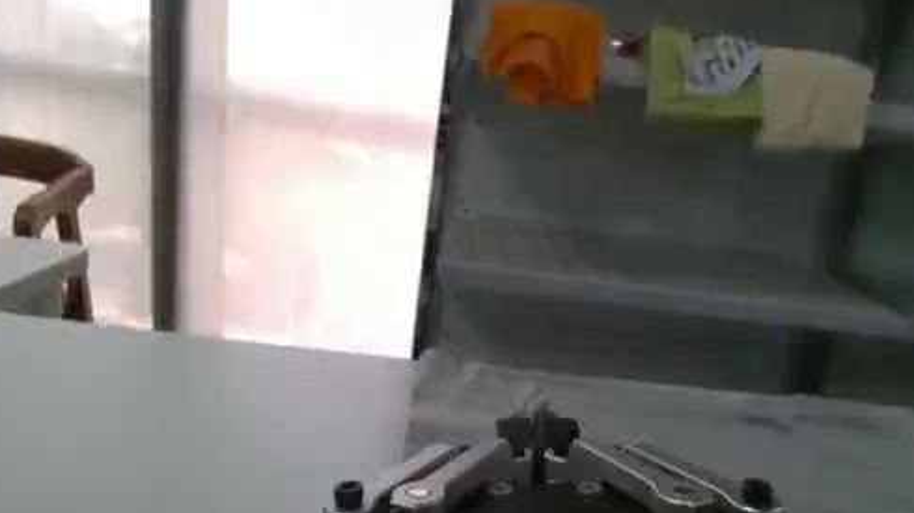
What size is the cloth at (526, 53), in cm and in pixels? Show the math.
Real span: about 18.0 cm
Opposite edges: (484, 53), (599, 53)
Span in the image = 599 - 484 = 115 px
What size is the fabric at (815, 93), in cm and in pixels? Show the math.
Real span: about 15.6 cm
Opposite edges: (811, 149), (819, 52)
Span in the image = sqrt((819 - 811)^2 + (149 - 52)^2) = 97 px
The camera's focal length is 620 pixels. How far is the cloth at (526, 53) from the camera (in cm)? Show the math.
Depth = focal length * real span / span in the image = 620 * 18.0 / 115 = 97.0 cm
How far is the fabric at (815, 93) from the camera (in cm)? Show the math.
Depth = focal length * real span / span in the image = 620 * 15.6 / 97 = 99.7 cm
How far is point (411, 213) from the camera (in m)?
1.57
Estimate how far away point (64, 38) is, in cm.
149.5
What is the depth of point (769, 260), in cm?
140.2
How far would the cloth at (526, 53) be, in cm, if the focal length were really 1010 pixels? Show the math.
Depth = focal length * real span / span in the image = 1010 * 18.0 / 115 = 158.1 cm
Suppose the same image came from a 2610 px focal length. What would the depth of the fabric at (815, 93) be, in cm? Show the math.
Depth = focal length * real span / span in the image = 2610 * 15.6 / 97 = 419.8 cm
